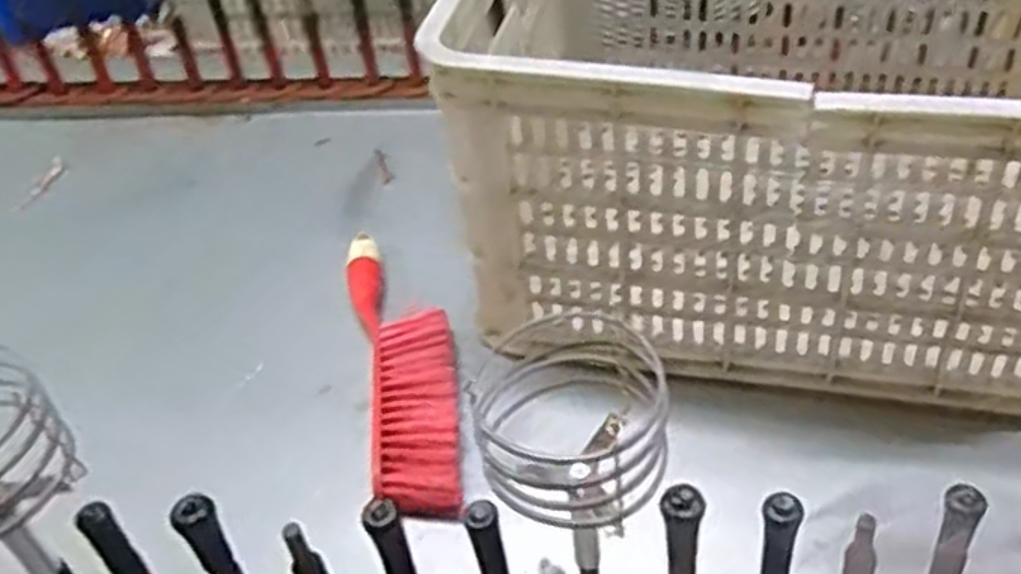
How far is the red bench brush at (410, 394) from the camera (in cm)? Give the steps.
Edge pixels: (371, 238), (405, 515)
True size across the line of sight: about 22.3 cm
Size in the image = sqrt((405 - 371)^2 + (515 - 238)^2) = 279 px
Focal length: about 950 px
Depth = focal length * true size / size in the image = 950 * 22.3 / 279 = 75.9 cm
